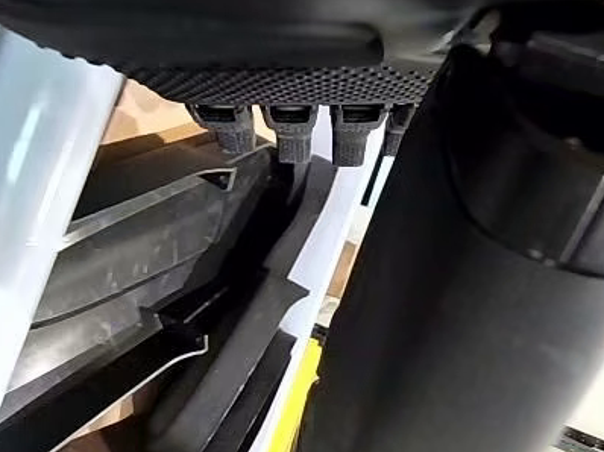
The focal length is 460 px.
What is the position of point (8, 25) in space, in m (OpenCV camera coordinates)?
(-0.040, -0.028, 0.063)

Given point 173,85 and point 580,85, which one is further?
point 173,85

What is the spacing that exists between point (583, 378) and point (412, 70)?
56mm

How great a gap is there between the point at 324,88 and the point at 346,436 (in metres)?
0.063

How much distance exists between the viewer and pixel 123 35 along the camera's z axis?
6.1 cm

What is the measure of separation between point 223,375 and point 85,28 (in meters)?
0.320

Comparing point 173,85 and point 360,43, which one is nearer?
point 360,43

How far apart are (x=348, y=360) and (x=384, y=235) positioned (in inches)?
0.91

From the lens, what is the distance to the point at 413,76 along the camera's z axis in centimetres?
8.3

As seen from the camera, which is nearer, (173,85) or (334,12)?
(334,12)

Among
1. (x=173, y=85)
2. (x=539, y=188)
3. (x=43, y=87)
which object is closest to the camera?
(x=539, y=188)

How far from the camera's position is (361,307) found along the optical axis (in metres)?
0.074

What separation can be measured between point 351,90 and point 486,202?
4.4 cm

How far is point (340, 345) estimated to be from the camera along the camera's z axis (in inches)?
3.14

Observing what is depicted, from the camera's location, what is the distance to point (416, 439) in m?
0.074

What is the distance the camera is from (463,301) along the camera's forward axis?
2.41 inches

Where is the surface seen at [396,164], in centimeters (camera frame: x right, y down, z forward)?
(1.4, -0.9, 6.6)

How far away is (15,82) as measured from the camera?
0.454 feet

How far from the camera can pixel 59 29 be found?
62mm

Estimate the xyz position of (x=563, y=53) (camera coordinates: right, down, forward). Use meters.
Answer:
(0.030, -0.019, 0.049)

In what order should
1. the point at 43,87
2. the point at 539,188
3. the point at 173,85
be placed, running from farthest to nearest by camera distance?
the point at 43,87 > the point at 173,85 > the point at 539,188

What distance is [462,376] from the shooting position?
0.066m
